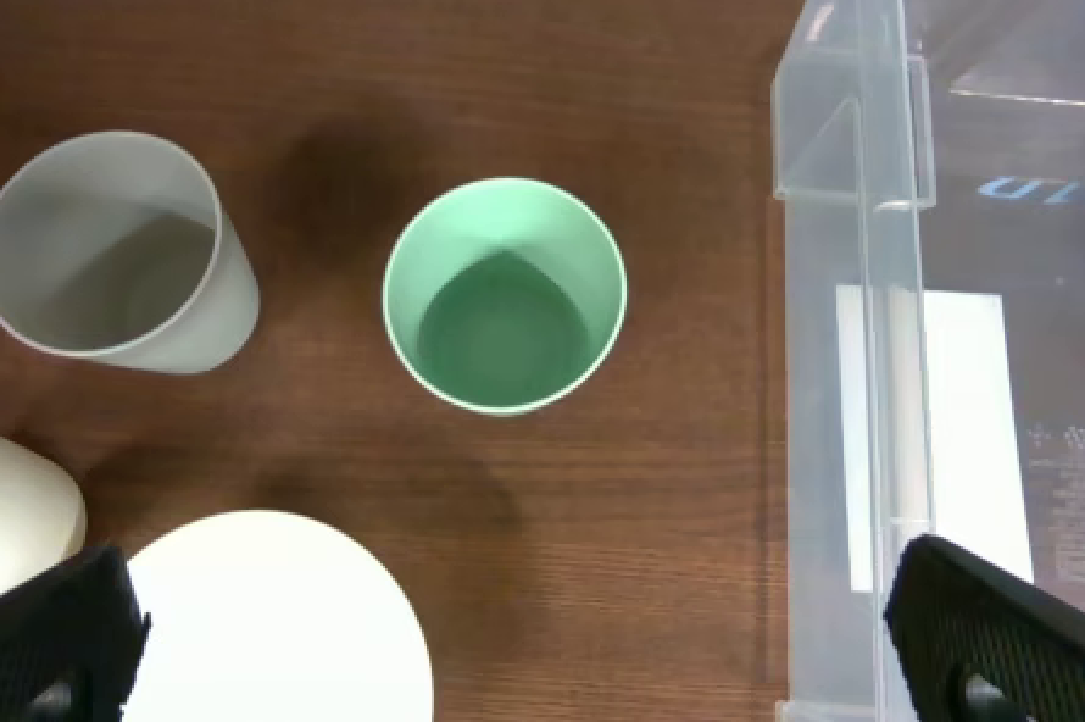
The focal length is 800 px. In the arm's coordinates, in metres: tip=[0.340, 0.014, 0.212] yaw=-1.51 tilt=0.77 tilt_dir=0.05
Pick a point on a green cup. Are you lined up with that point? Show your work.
Green cup: at (503, 291)
Where the gripper would land if lowered straight down: (510, 566)
Offset right in the picture ~ -0.004 m
Offset up in the picture ~ 0.108 m
Picture right, in the arm's axes = (cos(yaw), sin(yaw)) = (cos(-1.51), sin(-1.51)) = (0.061, -0.998)
Picture up, in the arm's axes = (-sin(yaw), cos(yaw)) = (0.998, 0.061)
Move = offset right * picture right + offset up * picture up = -0.004 * (0.061, -0.998) + 0.108 * (0.998, 0.061) = (0.108, 0.011) m
New position = tip + move = (0.340, 0.014) + (0.108, 0.011) = (0.448, 0.025) m
Distance to move = sqrt(0.108**2 + 0.011**2) = 0.109 m
Lined up (within 0.02 m)? 0.109 >= 0.02, so no
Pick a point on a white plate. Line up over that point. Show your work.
White plate: at (286, 659)
Where the gripper would land if lowered straight down: (510, 566)
Offset right in the picture ~ -0.083 m
Offset up in the picture ~ -0.034 m
Picture right, in the arm's axes = (cos(yaw), sin(yaw)) = (cos(-1.51), sin(-1.51)) = (0.061, -0.998)
Picture up, in the arm's axes = (-sin(yaw), cos(yaw)) = (0.998, 0.061)
Move = offset right * picture right + offset up * picture up = -0.083 * (0.061, -0.998) + (-0.034) * (0.998, 0.061) = (-0.039, 0.081) m
New position = tip + move = (0.340, 0.014) + (-0.039, 0.081) = (0.301, 0.095) m
Distance to move = sqrt((-0.039)**2 + 0.081**2) = 0.090 m
Lined up before moving (within 0.02 m)? 0.090 >= 0.02, so no
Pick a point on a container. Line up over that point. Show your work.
Container: at (1039, 86)
Where the gripper would land if lowered straight down: (510, 566)
Offset right in the picture ~ 0.242 m
Offset up in the picture ~ 0.214 m
Picture right, in the arm's axes = (cos(yaw), sin(yaw)) = (cos(-1.51), sin(-1.51)) = (0.061, -0.998)
Picture up, in the arm's axes = (-sin(yaw), cos(yaw)) = (0.998, 0.061)
Move = offset right * picture right + offset up * picture up = 0.242 * (0.061, -0.998) + 0.214 * (0.998, 0.061) = (0.228, -0.228) m
New position = tip + move = (0.340, 0.014) + (0.228, -0.228) = (0.568, -0.214) m
Distance to move = sqrt(0.228**2 + (-0.228)**2) = 0.322 m
Lined up before moving (within 0.02 m)? 0.322 >= 0.02, so no
